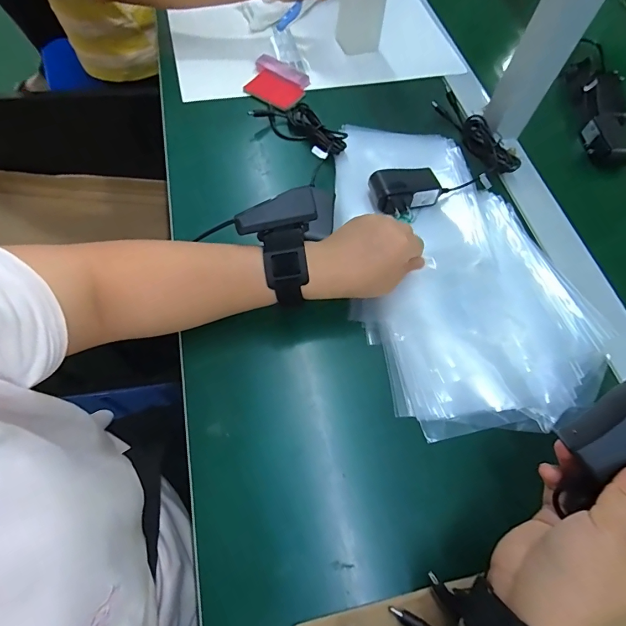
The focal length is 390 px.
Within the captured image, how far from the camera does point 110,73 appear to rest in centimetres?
75.7

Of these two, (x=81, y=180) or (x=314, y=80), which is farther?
(x=81, y=180)

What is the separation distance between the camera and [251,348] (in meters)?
0.38

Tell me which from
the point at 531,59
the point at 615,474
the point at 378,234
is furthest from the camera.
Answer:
the point at 531,59

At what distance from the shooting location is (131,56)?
0.73m

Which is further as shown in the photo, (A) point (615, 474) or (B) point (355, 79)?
(B) point (355, 79)

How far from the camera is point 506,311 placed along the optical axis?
38.1 centimetres

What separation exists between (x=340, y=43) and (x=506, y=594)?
2.318 feet

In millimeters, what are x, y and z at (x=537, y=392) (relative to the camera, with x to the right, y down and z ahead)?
(205, 73, 352)

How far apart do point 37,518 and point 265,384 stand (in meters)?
0.22

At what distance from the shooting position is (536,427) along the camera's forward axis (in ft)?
1.13

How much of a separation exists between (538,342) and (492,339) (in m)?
0.04

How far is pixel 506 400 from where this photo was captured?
1.149 ft

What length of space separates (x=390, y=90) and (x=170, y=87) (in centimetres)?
31.4

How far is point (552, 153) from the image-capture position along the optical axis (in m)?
0.74

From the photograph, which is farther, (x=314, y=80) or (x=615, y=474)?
(x=314, y=80)

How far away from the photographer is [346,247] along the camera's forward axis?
0.33 m

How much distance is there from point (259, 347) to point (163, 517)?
175mm

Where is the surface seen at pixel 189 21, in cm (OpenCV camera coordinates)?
(-18.1, -42.8, 56.5)

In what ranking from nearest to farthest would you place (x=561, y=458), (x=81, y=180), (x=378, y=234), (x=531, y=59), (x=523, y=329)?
(x=561, y=458) → (x=378, y=234) → (x=523, y=329) → (x=531, y=59) → (x=81, y=180)

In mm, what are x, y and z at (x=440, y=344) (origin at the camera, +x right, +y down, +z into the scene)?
(121, 30, 367)

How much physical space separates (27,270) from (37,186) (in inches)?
27.17

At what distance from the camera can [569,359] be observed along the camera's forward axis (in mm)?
364
